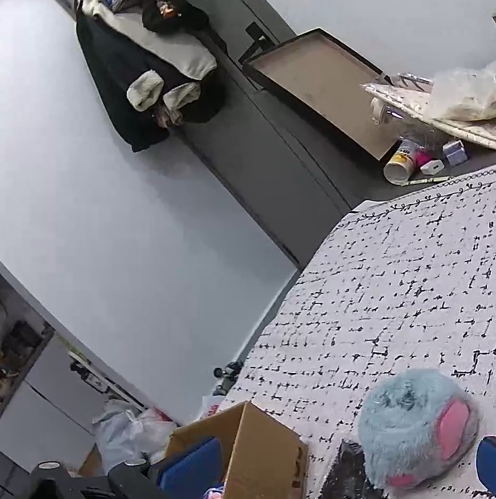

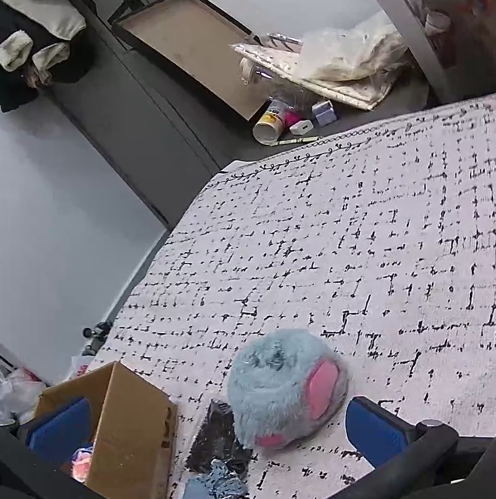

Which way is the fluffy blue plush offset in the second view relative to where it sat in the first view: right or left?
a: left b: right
a
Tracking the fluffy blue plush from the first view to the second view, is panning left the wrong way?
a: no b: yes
a
